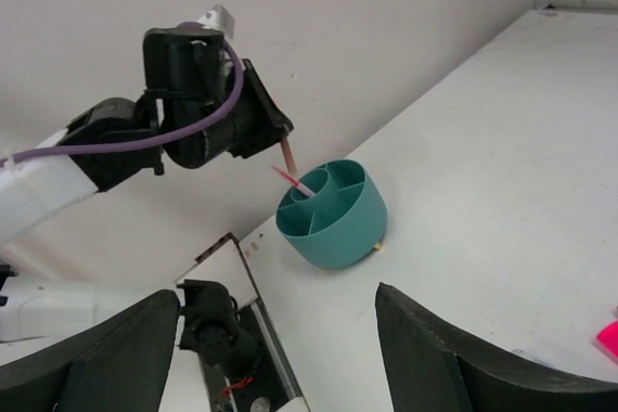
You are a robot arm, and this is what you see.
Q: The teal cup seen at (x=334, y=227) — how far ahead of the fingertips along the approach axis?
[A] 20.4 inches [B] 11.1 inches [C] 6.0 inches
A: B
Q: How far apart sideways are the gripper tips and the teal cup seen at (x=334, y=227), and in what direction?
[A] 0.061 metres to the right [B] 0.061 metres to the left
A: A
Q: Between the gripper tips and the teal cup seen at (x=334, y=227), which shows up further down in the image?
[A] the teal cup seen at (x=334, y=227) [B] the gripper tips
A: B
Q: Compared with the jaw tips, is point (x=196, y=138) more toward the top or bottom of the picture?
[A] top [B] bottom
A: A
